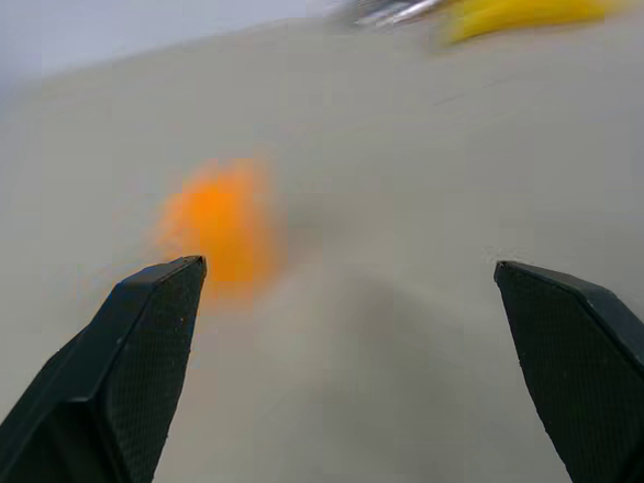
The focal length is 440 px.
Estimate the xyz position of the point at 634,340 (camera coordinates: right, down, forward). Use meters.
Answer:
(0.046, 0.015, 0.063)

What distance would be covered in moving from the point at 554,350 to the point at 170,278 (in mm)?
71

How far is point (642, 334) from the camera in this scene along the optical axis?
0.065 m

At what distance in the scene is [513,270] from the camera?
9.6 centimetres

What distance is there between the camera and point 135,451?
0.065 m

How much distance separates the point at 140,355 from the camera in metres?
0.066

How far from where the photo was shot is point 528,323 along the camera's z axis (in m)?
0.088

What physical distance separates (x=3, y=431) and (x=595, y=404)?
83mm

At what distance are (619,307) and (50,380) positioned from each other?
8.7cm

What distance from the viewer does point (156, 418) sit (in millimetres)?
71

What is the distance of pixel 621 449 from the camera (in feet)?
0.200

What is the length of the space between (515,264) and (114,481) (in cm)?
9.0

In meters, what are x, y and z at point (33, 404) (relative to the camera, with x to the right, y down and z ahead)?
(-0.037, 0.021, 0.055)

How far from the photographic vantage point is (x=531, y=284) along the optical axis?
0.288ft

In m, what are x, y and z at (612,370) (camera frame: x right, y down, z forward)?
(0.043, 0.019, 0.063)

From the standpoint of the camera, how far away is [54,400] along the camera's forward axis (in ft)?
0.181
